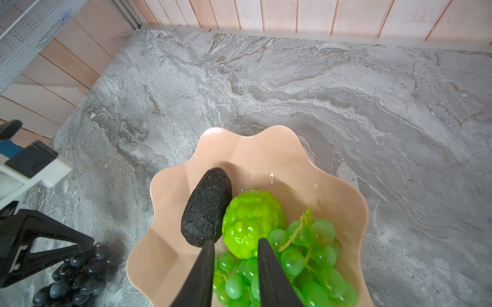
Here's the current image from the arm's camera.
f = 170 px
Prompt: Does pushing the gripper 20 cm ahead make its fingertips overshoot the fruit bowl near (265, 161)?
A) Yes B) No
Response: A)

Prompt: Would going 4.4 cm forward leave the gripper's fingertips short of the black avocado?
A) Yes B) No
Response: A)

Prompt: Which lateral direction decreases the gripper's distance from the fruit bowl near (265, 161)?
A) right B) left
Response: A)

Prompt: So in this frame, is the gripper off to the left or the right of the black avocado?
A) right B) left
Response: A)

